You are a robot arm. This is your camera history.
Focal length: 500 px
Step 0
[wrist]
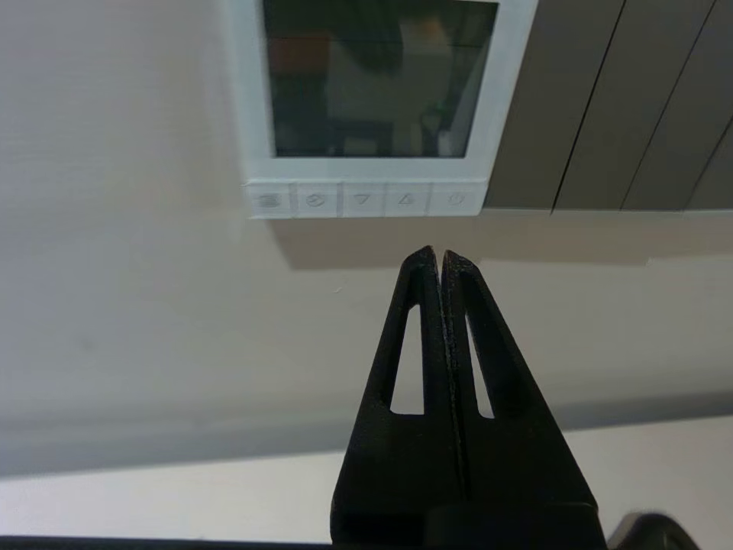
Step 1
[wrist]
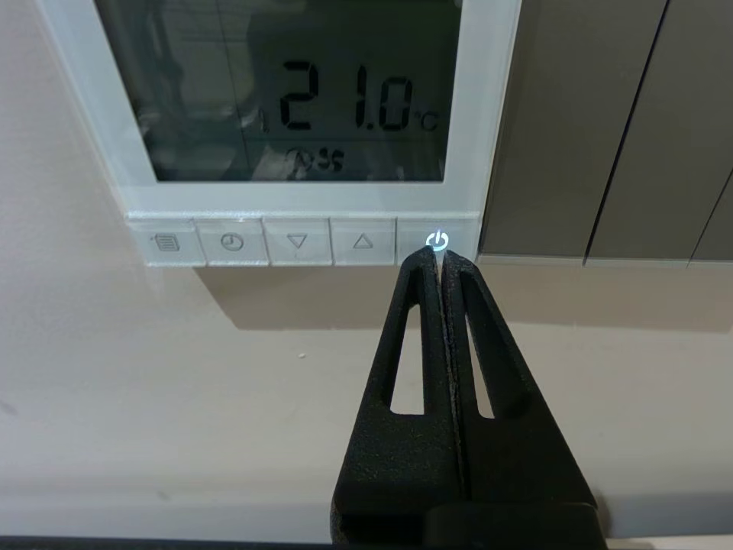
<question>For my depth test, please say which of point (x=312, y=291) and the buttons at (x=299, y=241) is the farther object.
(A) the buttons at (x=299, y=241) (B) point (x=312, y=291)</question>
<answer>(B) point (x=312, y=291)</answer>
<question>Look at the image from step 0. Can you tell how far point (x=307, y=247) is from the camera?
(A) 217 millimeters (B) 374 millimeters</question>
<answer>(A) 217 millimeters</answer>
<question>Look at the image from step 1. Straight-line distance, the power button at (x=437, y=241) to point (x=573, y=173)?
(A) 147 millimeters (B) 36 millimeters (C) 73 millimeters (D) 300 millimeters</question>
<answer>(B) 36 millimeters</answer>
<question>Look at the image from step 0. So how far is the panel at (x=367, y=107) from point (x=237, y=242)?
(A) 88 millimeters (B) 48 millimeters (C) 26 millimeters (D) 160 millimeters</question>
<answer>(A) 88 millimeters</answer>
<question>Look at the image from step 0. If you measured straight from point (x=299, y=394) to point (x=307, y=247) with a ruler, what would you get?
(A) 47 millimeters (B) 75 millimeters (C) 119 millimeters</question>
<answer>(C) 119 millimeters</answer>
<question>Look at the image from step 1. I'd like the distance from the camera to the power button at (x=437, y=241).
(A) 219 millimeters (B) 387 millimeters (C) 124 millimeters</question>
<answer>(C) 124 millimeters</answer>
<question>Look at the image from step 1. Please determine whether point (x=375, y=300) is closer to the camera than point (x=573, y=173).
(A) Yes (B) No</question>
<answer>(B) No</answer>
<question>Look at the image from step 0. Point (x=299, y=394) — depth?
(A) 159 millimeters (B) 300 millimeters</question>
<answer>(B) 300 millimeters</answer>
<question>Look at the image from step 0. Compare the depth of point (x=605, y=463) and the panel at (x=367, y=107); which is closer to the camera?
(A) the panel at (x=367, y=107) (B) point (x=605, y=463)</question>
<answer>(A) the panel at (x=367, y=107)</answer>
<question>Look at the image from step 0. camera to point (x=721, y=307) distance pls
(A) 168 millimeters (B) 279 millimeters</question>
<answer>(B) 279 millimeters</answer>
